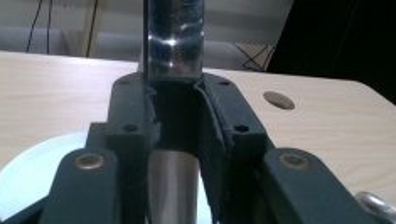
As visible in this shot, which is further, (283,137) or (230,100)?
(283,137)

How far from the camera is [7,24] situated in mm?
1340

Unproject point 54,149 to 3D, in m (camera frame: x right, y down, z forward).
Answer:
(-0.135, 0.035, 0.332)

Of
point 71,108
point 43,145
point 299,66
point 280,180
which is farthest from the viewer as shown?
point 299,66

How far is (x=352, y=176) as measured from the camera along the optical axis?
482 millimetres

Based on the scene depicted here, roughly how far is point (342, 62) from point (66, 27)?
1.155 meters

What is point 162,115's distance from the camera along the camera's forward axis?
10.1 centimetres

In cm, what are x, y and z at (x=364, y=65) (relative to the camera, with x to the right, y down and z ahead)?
(64.1, -19.0, 153.8)

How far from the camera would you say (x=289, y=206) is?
0.067m

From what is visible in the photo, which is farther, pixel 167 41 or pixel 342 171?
pixel 342 171

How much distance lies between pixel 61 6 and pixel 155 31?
1.465 metres

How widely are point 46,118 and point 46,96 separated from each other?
4.2cm

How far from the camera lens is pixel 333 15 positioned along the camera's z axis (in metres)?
1.493

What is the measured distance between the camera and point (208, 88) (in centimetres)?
10.1

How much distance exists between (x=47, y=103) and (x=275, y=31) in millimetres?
1691

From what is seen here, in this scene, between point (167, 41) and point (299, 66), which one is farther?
point (299, 66)

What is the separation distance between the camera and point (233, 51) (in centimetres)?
228.5

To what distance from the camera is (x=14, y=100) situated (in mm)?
393

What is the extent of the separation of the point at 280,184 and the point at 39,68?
45.6cm

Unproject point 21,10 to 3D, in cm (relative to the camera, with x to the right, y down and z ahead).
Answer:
(-69.9, -39.9, 133.2)

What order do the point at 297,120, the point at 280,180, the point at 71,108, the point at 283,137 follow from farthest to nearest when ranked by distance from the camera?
the point at 297,120, the point at 283,137, the point at 71,108, the point at 280,180

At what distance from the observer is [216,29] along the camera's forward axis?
1.798 meters

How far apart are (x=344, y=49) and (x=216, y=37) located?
57.2cm
